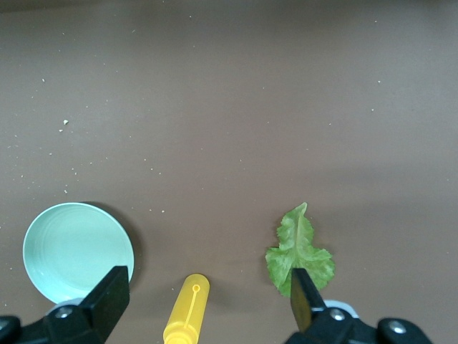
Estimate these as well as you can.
### For alignment with the mint-green plate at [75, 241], what lateral step should the arm take? No need to be exact. Answer in a sentence.
That's 267 mm to the left.

### Determine the lateral and vertical displacement of the end effector required to align it with the yellow squeeze bottle in the gripper frame. No need to be exact. Answer in a sentence.
Jog 50 mm to the left and 166 mm down.

### After a 200 mm push forward along its pointing axis, is the end effector still shy of the mint-green plate?
Yes

### How far should you strafe to line up with the green lettuce leaf? No need to be exact. Tell me briefly.
Estimate: 125 mm to the right.

### how much further forward from the jaw tips to the yellow squeeze bottle
No need to be exact. Tell me briefly.
184 mm.

### Would a 200 mm advance of the TCP along its approach vector fall short of the green lettuce leaf?
Yes

